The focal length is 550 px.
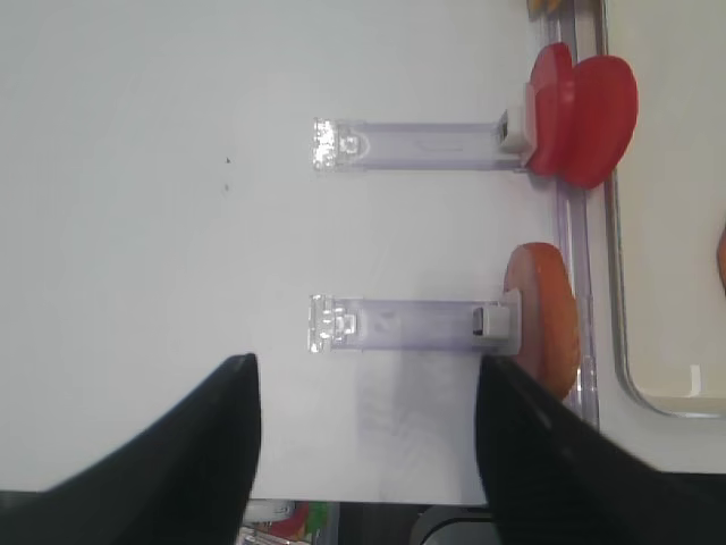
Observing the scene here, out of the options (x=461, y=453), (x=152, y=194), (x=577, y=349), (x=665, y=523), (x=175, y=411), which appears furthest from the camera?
(x=152, y=194)

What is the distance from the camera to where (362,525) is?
367mm

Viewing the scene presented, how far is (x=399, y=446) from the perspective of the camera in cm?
35.7

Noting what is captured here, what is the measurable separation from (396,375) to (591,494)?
30.2 cm

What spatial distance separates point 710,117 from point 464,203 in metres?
0.183

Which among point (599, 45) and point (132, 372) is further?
point (599, 45)

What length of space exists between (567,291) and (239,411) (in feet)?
0.708

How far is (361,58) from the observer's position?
1.342 ft

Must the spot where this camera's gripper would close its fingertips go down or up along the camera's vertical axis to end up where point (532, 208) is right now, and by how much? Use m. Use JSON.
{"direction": "up", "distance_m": 0.055}

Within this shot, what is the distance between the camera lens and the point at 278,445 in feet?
1.173

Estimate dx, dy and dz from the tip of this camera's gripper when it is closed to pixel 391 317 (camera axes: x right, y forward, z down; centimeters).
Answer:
(1.8, 25.1, 1.9)

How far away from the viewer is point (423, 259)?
38.0 cm

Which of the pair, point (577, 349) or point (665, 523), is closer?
point (665, 523)

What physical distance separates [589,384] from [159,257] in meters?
0.299

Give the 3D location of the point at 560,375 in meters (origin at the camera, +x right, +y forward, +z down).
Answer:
(0.096, 0.273, 0.063)

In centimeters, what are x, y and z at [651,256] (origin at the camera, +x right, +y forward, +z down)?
(19.4, 37.7, 0.6)

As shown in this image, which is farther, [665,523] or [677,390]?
[677,390]

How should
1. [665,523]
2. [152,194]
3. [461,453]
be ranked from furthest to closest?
1. [152,194]
2. [461,453]
3. [665,523]

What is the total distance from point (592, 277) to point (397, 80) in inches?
7.65

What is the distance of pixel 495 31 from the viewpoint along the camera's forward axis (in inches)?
16.13

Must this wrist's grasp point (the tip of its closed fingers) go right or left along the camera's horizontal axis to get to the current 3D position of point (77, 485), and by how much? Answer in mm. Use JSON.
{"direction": "left", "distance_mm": 37}

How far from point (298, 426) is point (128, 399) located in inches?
4.43

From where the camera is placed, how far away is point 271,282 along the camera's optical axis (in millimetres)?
378

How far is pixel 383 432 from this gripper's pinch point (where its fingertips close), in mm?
255

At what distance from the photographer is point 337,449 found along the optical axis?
1.172 ft

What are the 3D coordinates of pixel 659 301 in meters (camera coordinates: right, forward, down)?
(0.196, 0.372, 0.036)

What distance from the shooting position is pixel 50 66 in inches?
16.33
